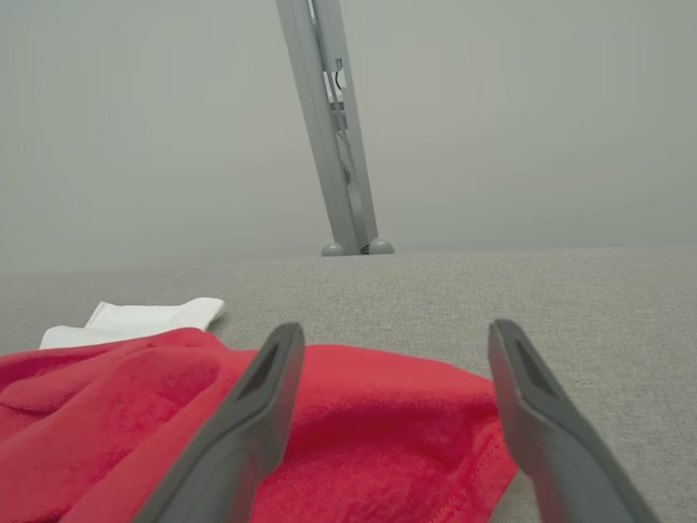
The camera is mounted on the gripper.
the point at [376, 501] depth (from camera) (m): 0.186
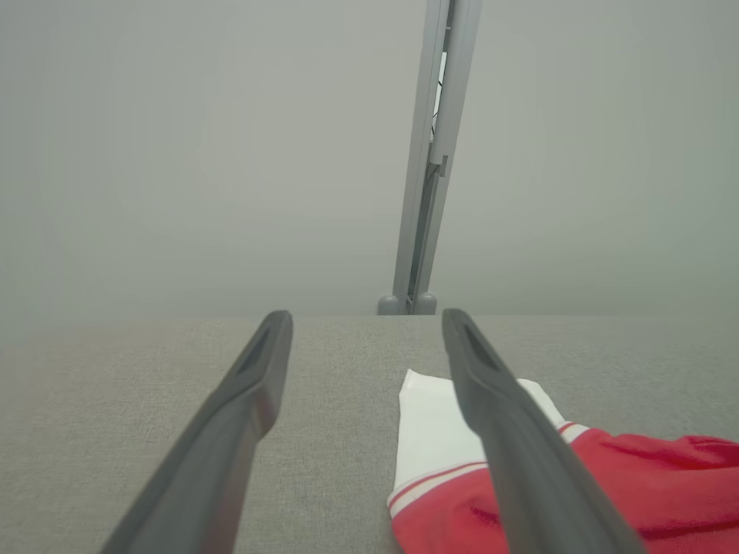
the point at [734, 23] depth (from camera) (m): 0.561
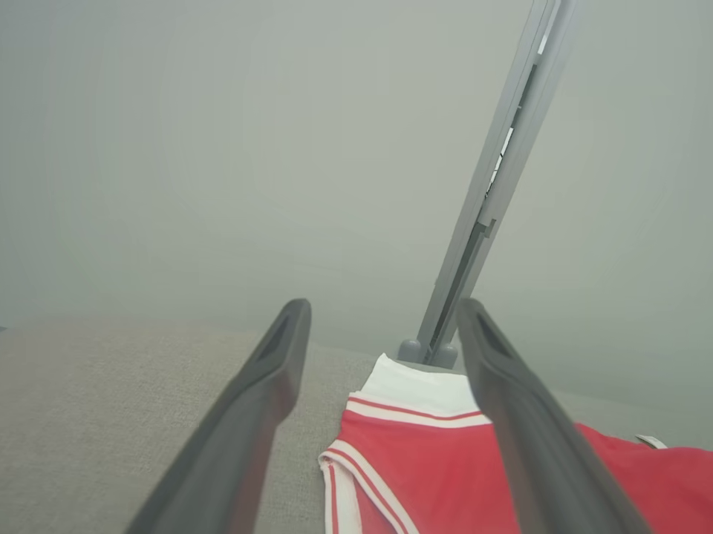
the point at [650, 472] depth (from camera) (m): 0.295
